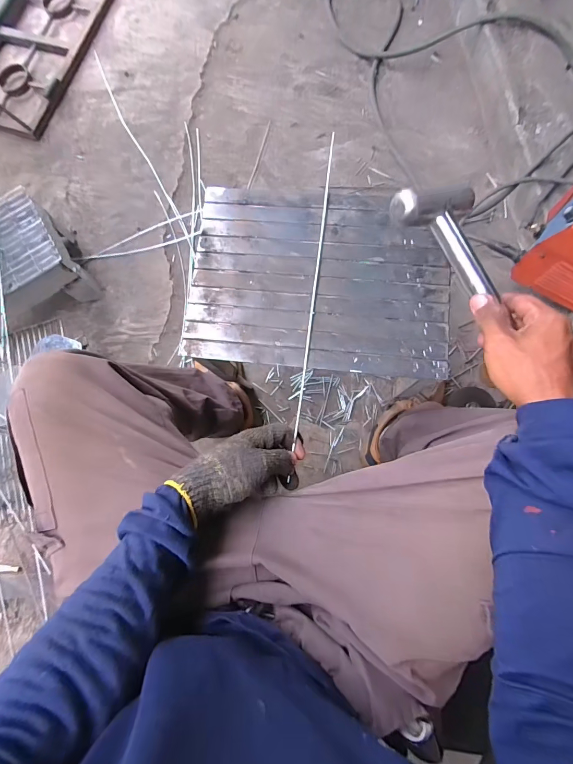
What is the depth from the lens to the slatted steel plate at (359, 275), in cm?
48.7
